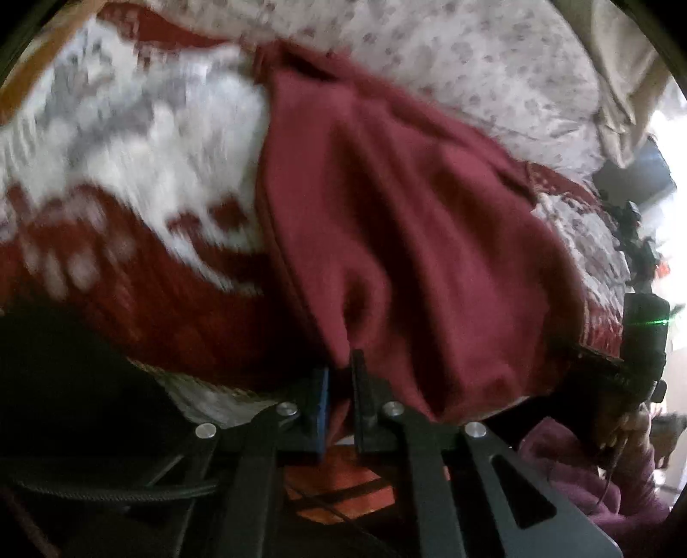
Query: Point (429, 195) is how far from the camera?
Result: 0.177 m
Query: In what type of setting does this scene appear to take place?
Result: A bedroom
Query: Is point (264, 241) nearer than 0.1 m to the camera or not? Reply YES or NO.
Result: NO
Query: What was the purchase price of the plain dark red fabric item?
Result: The purchase price cannot be determined from the photo.
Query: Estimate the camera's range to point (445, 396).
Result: 0.132 m
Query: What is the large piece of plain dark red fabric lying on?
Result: A red and white patterned bedspread
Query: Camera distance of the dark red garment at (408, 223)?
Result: 0.154 m
